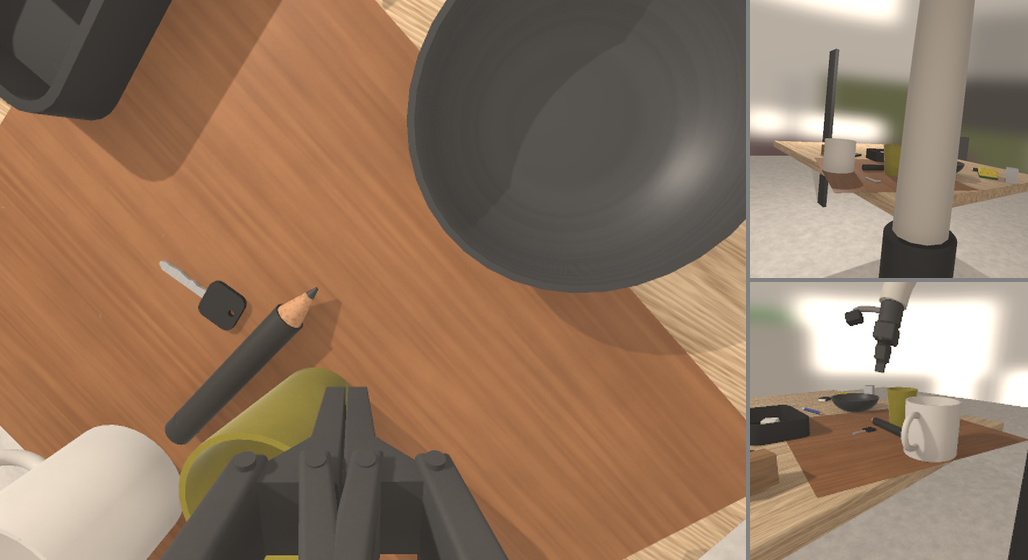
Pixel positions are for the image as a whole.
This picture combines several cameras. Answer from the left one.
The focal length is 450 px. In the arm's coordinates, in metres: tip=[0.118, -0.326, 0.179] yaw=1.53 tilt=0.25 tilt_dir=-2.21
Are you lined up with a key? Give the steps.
Key: pixel (212, 298)
Spot straight below the gripper: (401, 303)
Error right in the image ≈ -0.109 m
Error up in the image ≈ -0.002 m
Image right, in the arm's axes = (cos(yaw), sin(yaw)) = (cos(1.53), sin(1.53)) = (0.041, 0.999)
Image up, in the arm's axes = (-sin(yaw), cos(yaw)) = (-0.999, 0.041)
Move = error right · image right + error up · image up = -0.109 · (0.041, 0.999) + (-0.002) · (-0.999, 0.041) = (-0.002, -0.109) m
Goal = tip + move = (0.118, -0.326) + (-0.002, -0.109) = (0.116, -0.435) m
Distance to move = √((-0.002)² + (-0.109)²) = 0.109 m
Lined up (within 0.02 m)? 0.109 ≥ 0.02, so no
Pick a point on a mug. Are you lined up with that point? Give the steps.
Mug: pixel (90, 499)
Spot straight below the gripper: (401, 303)
Error right in the image ≈ -0.161 m
Error up in the image ≈ -0.106 m
Image right, in the arm's axes = (cos(yaw), sin(yaw)) = (cos(1.53), sin(1.53)) = (0.041, 0.999)
Image up, in the arm's axes = (-sin(yaw), cos(yaw)) = (-0.999, 0.041)
Move = error right · image right + error up · image up = -0.161 · (0.041, 0.999) + (-0.106) · (-0.999, 0.041) = (0.099, -0.165) m
Goal = tip + move = (0.118, -0.326) + (0.099, -0.165) = (0.217, -0.491) m
Distance to move = √(0.099² + (-0.165)²) = 0.192 m
Lined up (within 0.02 m)? 0.192 ≥ 0.02, so no
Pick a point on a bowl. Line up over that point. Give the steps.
Bowl: pixel (583, 135)
Spot straight below the gripper: (401, 303)
Error right in the image ≈ 0.081 m
Error up in the image ≈ 0.084 m
Image right, in the arm's axes = (cos(yaw), sin(yaw)) = (cos(1.53), sin(1.53)) = (0.041, 0.999)
Image up, in the arm's axes = (-sin(yaw), cos(yaw)) = (-0.999, 0.041)
Move = error right · image right + error up · image up = 0.081 · (0.041, 0.999) + 0.084 · (-0.999, 0.041) = (-0.081, 0.084) m
Goal = tip + move = (0.118, -0.326) + (-0.081, 0.084) = (0.037, -0.242) m
Distance to move = √((-0.081)² + 0.084²) = 0.117 m
Lined up before moving (within 0.02 m)? 0.117 ≥ 0.02, so no
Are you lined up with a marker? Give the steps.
Marker: pixel (239, 367)
Spot straight below the gripper: (401, 303)
Error right in the image ≈ -0.087 m
Error up in the image ≈ -0.038 m
Image right, in the arm's axes = (cos(yaw), sin(yaw)) = (cos(1.53), sin(1.53)) = (0.041, 0.999)
Image up, in the arm's axes = (-sin(yaw), cos(yaw)) = (-0.999, 0.041)
Move = error right · image right + error up · image up = -0.087 · (0.041, 0.999) + (-0.038) · (-0.999, 0.041) = (0.034, -0.088) m
Goal = tip + move = (0.118, -0.326) + (0.034, -0.088) = (0.152, -0.414) m
Distance to move = √(0.034² + (-0.088)²) = 0.094 m
Lined up (within 0.02 m)? 0.094 ≥ 0.02, so no
